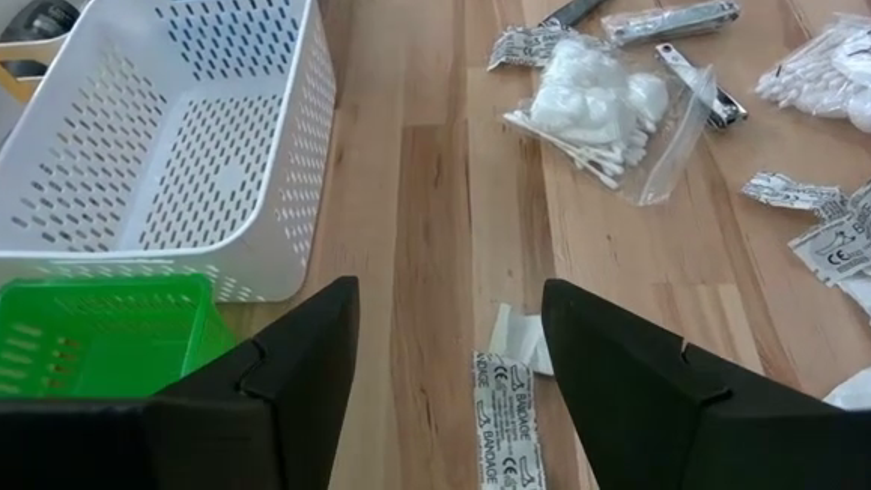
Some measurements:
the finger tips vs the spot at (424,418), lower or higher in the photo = higher
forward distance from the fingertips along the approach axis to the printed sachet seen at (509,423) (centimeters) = 9
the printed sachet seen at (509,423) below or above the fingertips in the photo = below
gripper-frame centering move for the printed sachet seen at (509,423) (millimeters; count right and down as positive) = 36, 111
